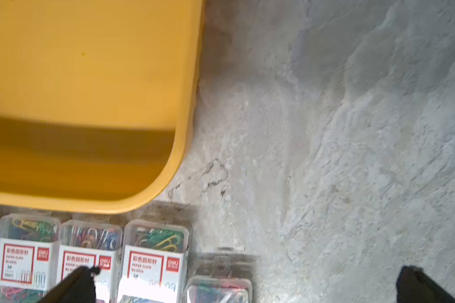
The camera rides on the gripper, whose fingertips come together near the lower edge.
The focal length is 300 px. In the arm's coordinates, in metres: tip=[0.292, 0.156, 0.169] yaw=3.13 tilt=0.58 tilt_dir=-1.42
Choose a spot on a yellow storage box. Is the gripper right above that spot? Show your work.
Yellow storage box: pixel (31, 77)
Going straight down, the gripper lands at: (262, 200)
Error right in the image ≈ -0.216 m
Error up in the image ≈ 0.101 m
Image right, in the arm's axes = (cos(yaw), sin(yaw)) = (cos(3.13), sin(3.13)) = (-1.000, 0.012)
Image up, in the arm's axes = (-sin(yaw), cos(yaw)) = (-0.012, -1.000)
Move = error right × image right + error up × image up = -0.216 × (-1.000, 0.012) + 0.101 × (-0.012, -1.000) = (0.215, -0.104) m
Target = tip + move = (0.292, 0.156) + (0.215, -0.104) = (0.507, 0.052) m
Length of the move = √(0.215² + (-0.104)²) = 0.239 m
Lined up (within 0.02 m)? 0.239 ≥ 0.02, so no
